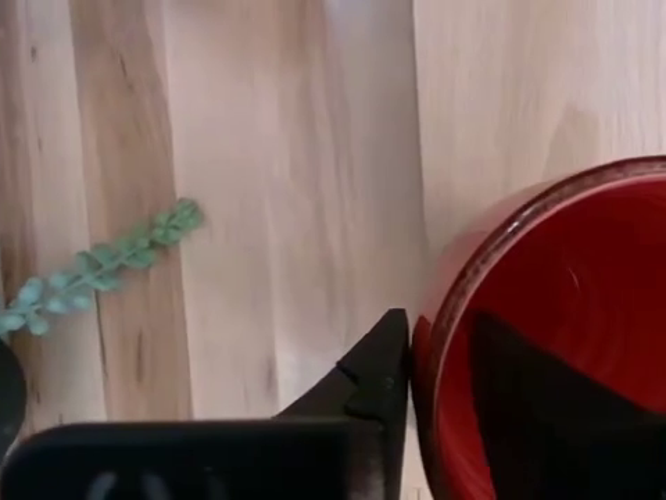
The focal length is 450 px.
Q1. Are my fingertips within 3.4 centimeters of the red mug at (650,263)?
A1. No.

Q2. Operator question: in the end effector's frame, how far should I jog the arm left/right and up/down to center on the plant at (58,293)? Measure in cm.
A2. Move the gripper 16.4 centimeters to the left and 3.3 centimeters down.

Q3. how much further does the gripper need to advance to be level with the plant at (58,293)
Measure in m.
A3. 0.086 meters in the pointing direction.

